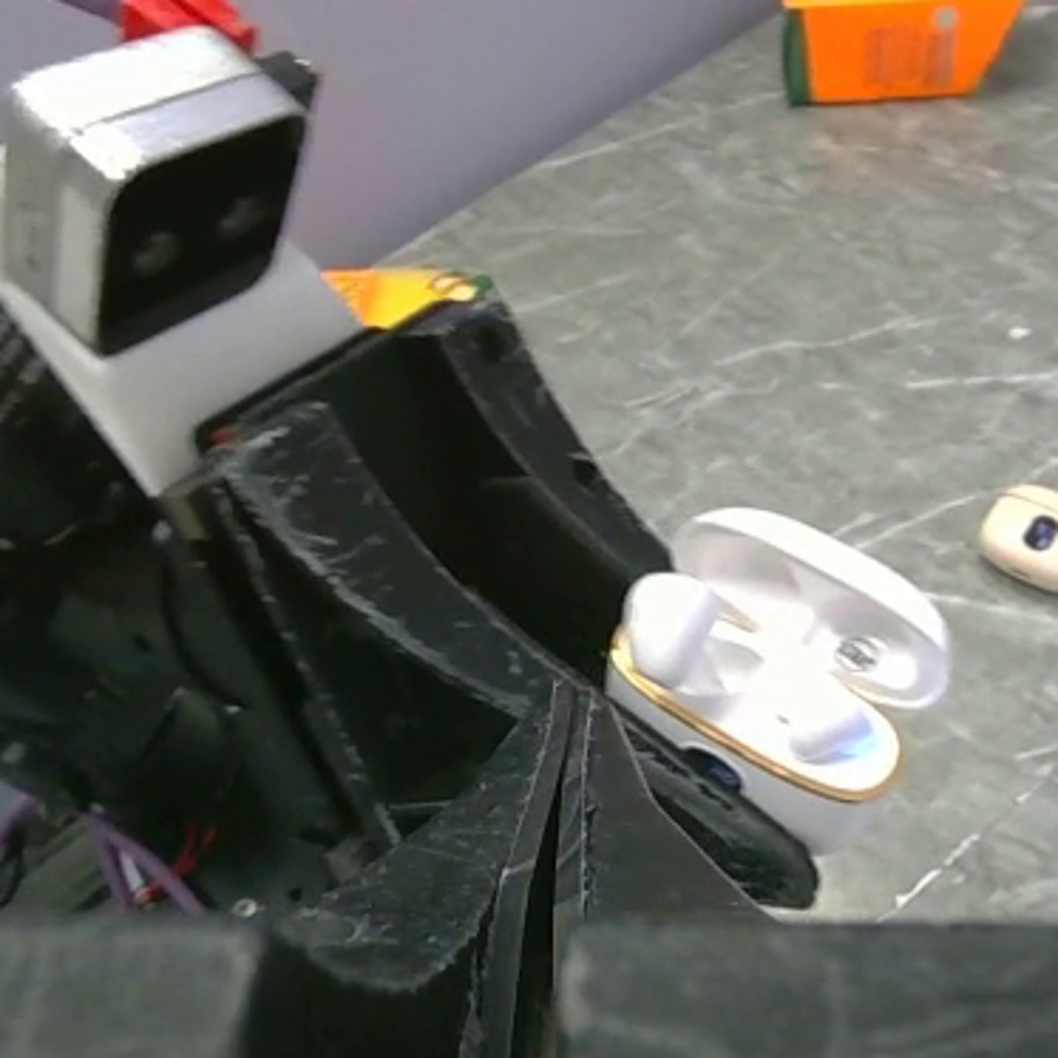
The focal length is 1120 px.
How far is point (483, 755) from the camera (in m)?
0.21
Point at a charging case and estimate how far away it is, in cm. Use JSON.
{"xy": [812, 608], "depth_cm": 19.5}
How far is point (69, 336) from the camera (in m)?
0.18
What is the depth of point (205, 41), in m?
0.18
